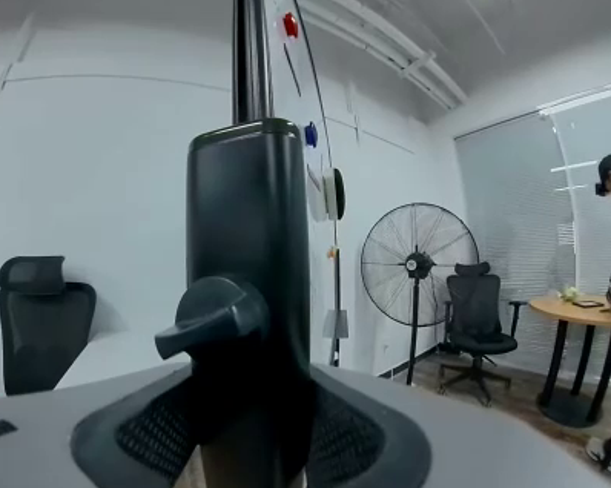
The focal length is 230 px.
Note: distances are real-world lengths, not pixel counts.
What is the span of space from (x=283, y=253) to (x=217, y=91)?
1.56 meters

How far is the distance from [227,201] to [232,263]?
0.072 feet

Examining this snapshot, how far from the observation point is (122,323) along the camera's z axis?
844 millimetres

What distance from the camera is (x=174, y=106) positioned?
41.41 inches

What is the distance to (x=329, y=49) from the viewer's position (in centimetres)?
187.5

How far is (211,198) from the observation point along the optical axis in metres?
0.08

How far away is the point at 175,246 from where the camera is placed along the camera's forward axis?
1.03m

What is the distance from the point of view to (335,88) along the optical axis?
1827 mm

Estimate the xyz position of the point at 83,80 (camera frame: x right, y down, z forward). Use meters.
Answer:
(-1.163, -0.948, 0.747)

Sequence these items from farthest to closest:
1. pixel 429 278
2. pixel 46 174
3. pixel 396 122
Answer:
pixel 396 122, pixel 429 278, pixel 46 174

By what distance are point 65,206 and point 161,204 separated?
0.49 meters

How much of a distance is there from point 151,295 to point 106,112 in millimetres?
1016

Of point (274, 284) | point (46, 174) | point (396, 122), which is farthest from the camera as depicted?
point (396, 122)

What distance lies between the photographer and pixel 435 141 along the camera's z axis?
2644mm

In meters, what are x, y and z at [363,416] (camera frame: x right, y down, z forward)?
(0.020, 0.052, 0.062)

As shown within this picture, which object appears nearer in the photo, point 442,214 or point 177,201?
point 177,201

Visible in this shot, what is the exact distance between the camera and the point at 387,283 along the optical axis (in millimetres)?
1569

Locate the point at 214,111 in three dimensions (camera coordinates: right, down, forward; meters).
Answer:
(-0.508, -0.799, 1.187)

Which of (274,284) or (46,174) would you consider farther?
(46,174)

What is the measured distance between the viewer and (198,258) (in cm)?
7.6

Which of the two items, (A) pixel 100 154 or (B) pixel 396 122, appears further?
(B) pixel 396 122

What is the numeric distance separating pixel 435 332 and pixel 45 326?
3275 mm

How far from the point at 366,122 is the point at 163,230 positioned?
1908 millimetres
